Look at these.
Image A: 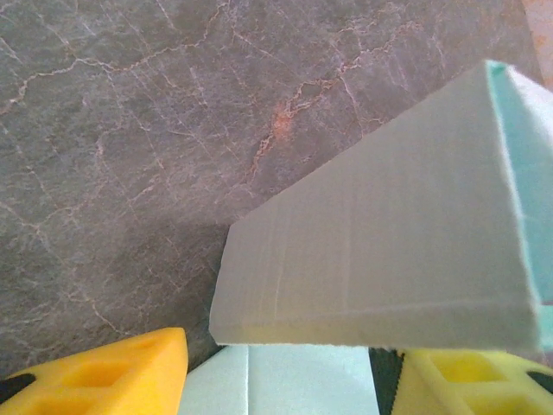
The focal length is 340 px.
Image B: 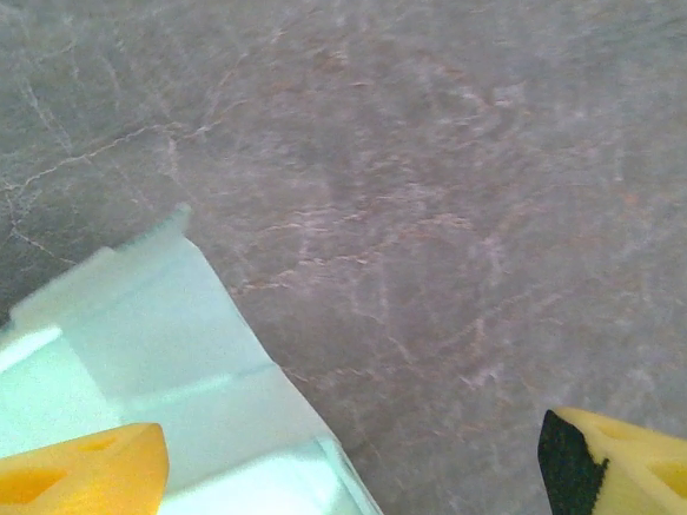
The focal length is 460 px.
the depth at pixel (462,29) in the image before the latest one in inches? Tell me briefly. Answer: Roughly 13.0 inches.
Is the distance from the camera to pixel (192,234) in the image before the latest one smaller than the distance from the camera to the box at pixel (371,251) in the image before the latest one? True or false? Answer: false
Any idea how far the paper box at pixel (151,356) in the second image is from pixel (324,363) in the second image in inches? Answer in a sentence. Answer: I get 3.1 inches.
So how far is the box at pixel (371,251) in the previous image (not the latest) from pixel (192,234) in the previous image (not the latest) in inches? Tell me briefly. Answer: 3.1 inches
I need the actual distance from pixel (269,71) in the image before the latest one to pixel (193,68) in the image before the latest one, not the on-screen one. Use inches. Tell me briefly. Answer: Close to 1.6 inches.
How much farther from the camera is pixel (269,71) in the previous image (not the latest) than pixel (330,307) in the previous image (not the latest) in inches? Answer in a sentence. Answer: It's 3.7 inches farther away.
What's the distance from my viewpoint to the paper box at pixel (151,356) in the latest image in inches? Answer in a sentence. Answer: It's 5.4 inches away.
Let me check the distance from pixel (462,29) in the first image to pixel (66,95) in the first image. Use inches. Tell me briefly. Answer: 14.4 inches
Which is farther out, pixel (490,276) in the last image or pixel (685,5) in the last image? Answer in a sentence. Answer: Pixel (685,5) in the last image is farther.
